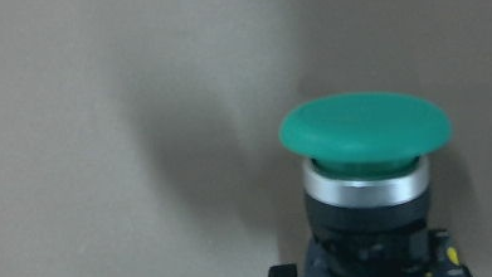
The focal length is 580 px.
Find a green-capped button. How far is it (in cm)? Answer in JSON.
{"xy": [356, 134], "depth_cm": 13.5}
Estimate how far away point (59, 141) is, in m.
0.17
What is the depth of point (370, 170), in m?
0.14
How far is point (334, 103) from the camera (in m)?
0.15
